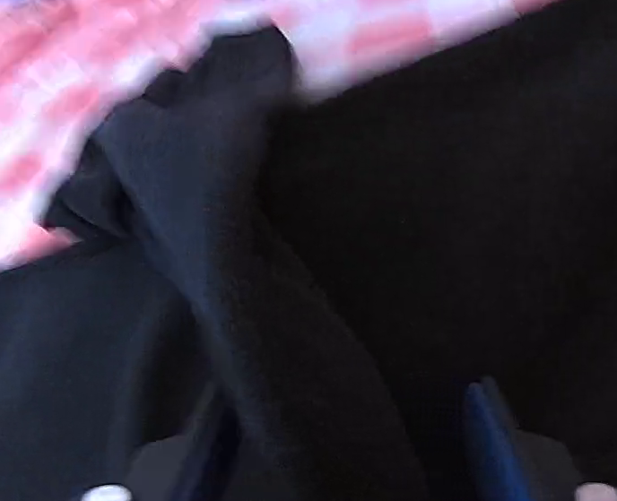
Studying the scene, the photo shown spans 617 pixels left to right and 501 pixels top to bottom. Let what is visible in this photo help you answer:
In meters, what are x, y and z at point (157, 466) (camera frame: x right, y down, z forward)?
(-0.027, 0.037, 0.089)

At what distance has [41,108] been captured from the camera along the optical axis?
1.744 ft

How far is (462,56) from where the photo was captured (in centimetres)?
23.6

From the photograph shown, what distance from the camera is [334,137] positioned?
23.0 centimetres

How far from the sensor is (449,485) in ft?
0.42

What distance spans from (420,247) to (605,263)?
0.06 meters

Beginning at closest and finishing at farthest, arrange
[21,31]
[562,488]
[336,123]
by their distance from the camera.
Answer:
[562,488] → [336,123] → [21,31]

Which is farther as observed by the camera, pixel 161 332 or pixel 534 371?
pixel 161 332

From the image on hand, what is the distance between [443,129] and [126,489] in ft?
0.59

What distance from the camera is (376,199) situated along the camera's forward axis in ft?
0.66

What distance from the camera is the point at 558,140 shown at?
190 mm

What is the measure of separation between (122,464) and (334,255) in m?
0.10

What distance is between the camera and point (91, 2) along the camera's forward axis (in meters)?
1.28

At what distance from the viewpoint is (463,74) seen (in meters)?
0.23

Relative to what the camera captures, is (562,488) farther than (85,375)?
No

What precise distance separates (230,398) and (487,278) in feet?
0.31

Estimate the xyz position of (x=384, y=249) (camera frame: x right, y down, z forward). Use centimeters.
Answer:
(2.6, 0.0, 18.6)

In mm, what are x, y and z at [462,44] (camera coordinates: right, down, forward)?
(70, -97, 239)

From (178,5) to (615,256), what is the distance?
99.5 cm

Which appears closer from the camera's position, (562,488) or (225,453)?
(562,488)

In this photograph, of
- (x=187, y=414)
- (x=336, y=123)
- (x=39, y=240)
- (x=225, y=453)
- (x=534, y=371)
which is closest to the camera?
(x=225, y=453)

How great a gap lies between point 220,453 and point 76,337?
16.3 cm

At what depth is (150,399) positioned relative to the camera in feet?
0.63
